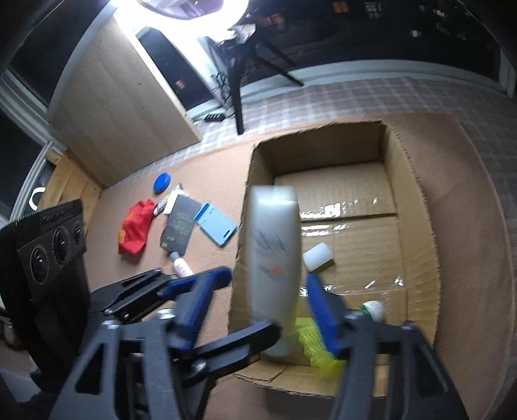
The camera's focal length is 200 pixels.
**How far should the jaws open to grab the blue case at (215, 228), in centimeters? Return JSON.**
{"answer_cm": 4}

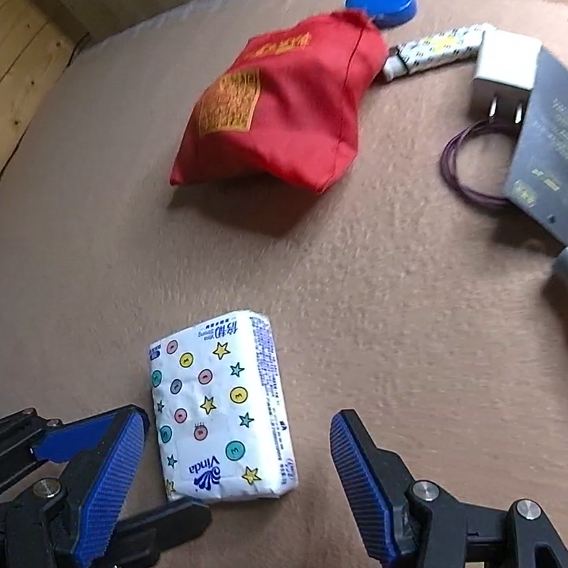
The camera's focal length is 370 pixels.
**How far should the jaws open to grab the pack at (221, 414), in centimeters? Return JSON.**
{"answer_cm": 6}

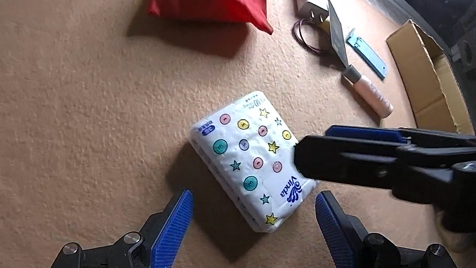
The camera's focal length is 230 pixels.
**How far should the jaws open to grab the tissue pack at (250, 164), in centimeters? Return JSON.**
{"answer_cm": 7}

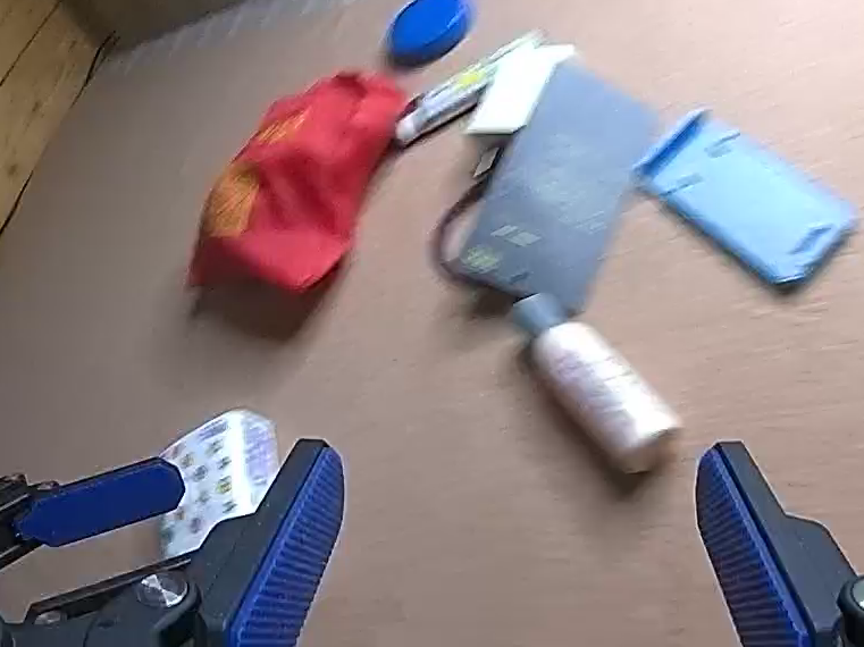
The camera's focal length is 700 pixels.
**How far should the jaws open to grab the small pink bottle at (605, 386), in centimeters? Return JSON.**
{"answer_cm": 2}

